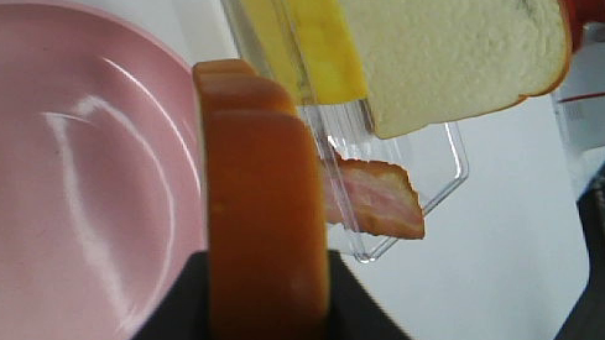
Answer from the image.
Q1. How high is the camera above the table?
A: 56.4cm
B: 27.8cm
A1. B

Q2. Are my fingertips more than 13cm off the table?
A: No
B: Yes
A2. B

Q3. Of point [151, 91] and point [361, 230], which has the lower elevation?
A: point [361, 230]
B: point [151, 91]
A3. B

